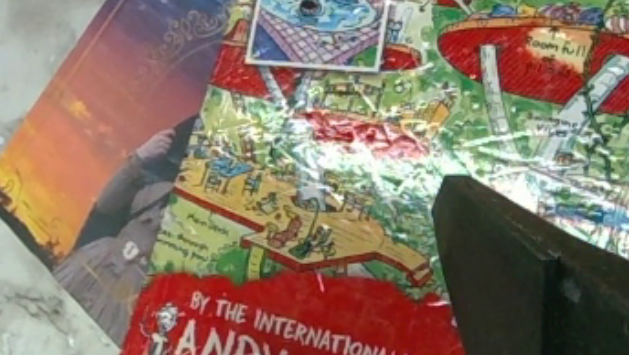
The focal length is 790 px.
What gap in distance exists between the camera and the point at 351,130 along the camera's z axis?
7.79 inches

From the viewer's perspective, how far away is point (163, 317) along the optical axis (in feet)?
0.69

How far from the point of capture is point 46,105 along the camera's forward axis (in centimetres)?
25.4

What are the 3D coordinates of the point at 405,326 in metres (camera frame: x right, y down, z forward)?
(0.020, 0.033, 0.186)

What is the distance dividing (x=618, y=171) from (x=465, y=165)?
0.105ft

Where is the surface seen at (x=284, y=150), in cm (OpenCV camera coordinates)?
(-0.8, -0.7, 20.4)

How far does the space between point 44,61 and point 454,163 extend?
0.26 m

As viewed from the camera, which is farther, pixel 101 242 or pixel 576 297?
pixel 101 242

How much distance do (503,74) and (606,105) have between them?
23 mm

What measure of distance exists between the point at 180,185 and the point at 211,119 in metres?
0.02

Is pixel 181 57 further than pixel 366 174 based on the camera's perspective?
Yes

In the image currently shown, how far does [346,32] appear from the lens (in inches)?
7.97

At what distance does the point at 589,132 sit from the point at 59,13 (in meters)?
0.28

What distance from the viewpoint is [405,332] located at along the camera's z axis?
0.18 m

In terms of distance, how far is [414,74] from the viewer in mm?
193

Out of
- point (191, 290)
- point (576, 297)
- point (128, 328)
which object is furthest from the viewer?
point (128, 328)

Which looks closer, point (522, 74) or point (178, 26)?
point (522, 74)

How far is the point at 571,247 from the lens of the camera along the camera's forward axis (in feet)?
0.35

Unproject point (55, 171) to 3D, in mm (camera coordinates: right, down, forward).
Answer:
(-83, -2, 249)

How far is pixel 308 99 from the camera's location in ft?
0.67

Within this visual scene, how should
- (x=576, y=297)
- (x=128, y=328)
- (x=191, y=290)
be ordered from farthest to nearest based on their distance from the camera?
(x=128, y=328) > (x=191, y=290) > (x=576, y=297)

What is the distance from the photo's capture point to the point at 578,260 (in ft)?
0.34

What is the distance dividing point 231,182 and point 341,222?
33mm
